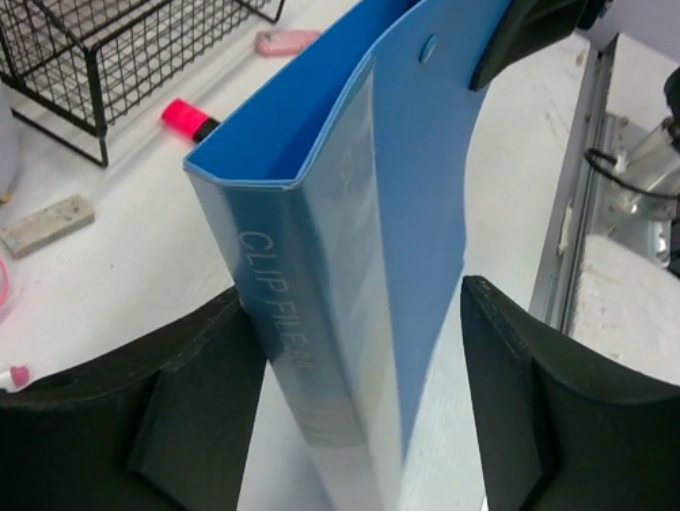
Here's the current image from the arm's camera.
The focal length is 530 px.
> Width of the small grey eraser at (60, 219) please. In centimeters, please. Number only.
2.2
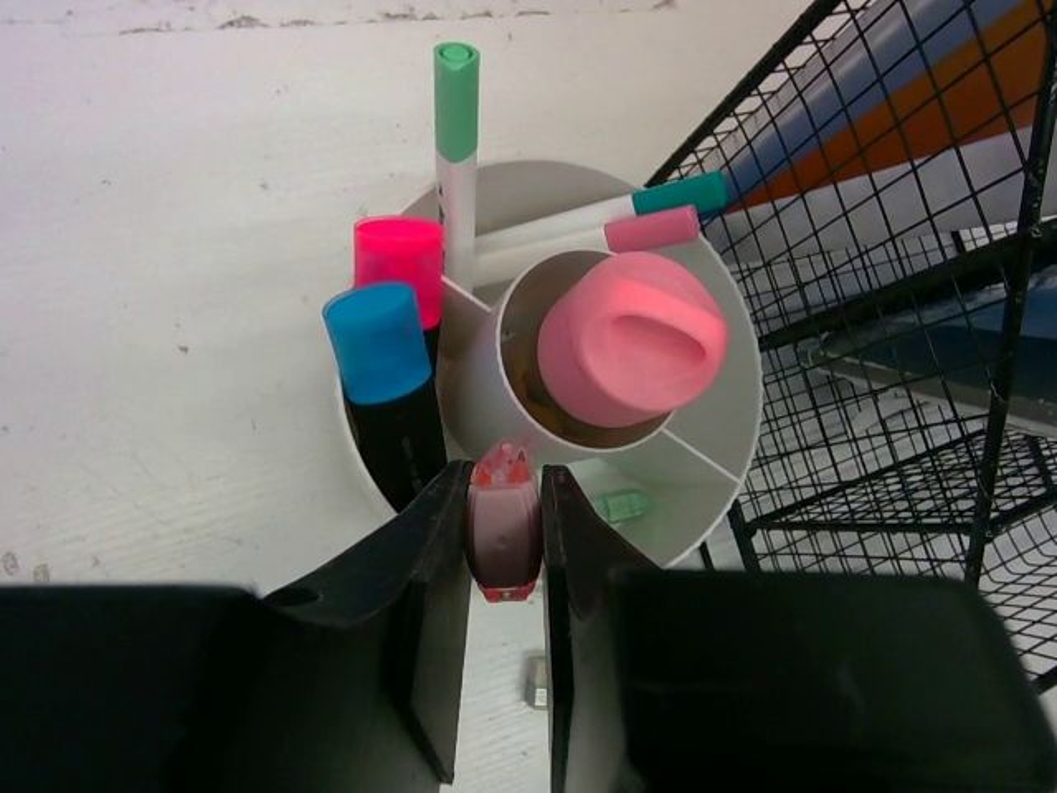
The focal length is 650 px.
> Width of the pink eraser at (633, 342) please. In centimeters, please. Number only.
4.8
